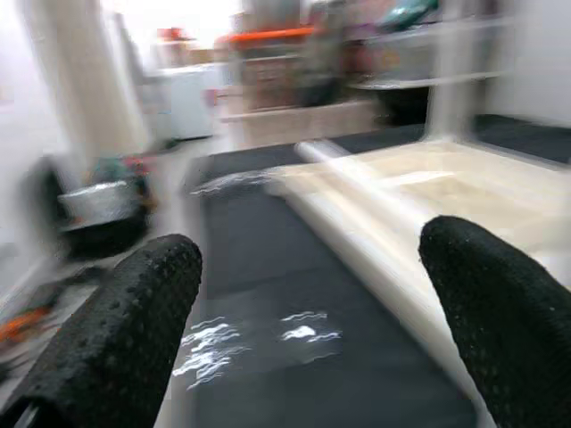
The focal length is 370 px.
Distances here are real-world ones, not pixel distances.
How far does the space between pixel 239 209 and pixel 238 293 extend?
0.22 meters

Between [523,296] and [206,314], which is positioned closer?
[523,296]

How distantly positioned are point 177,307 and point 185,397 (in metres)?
0.22

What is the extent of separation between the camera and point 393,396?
257 mm

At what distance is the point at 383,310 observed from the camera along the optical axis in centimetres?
34.2

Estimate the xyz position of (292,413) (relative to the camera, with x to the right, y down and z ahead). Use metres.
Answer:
(0.002, 0.138, 0.245)

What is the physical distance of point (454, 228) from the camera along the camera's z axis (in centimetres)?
8.8

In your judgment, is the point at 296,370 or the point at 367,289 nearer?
the point at 296,370

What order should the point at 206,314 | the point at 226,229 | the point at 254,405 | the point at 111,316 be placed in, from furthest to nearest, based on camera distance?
the point at 226,229
the point at 206,314
the point at 254,405
the point at 111,316

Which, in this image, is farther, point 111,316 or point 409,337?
point 409,337

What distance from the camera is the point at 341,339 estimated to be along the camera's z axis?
1.013ft

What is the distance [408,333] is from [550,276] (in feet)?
0.89

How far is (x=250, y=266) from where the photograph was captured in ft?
1.37

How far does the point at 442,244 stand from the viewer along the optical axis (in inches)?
3.52

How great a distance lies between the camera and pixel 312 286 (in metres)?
0.38

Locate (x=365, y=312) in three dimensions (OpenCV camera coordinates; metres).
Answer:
(0.073, 0.095, 0.340)

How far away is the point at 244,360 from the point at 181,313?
0.743 feet

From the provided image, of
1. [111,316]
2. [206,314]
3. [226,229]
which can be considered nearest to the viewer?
[111,316]

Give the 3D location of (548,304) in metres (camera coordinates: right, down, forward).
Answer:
(0.044, 0.016, 0.061)

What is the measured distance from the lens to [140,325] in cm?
6.6

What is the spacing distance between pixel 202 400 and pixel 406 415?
5.61 inches

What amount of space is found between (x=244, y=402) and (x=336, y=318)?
0.377 feet

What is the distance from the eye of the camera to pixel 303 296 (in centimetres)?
36.4
